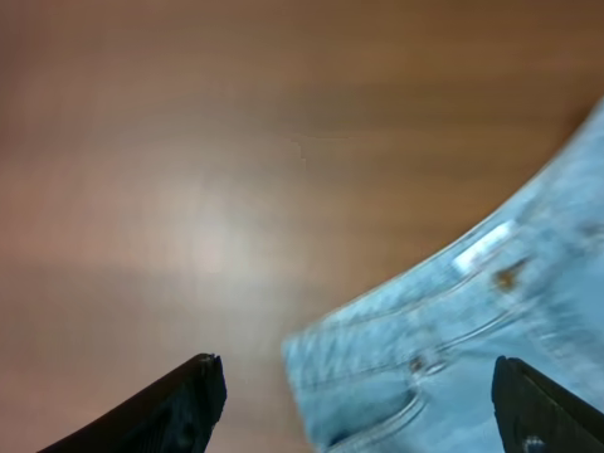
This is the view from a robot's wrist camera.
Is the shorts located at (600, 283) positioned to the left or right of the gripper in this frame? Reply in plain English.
right
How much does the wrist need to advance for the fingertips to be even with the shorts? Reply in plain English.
It's 7.1 inches.
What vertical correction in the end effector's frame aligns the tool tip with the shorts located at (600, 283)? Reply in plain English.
It's 3.6 inches down in the gripper's frame.
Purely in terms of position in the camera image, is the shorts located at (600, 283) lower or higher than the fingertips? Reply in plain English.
In the camera image, the shorts located at (600, 283) appears higher than the fingertips.
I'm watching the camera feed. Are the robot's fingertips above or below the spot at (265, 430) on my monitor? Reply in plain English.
In the shot, the robot's fingertips are above the spot at (265, 430).
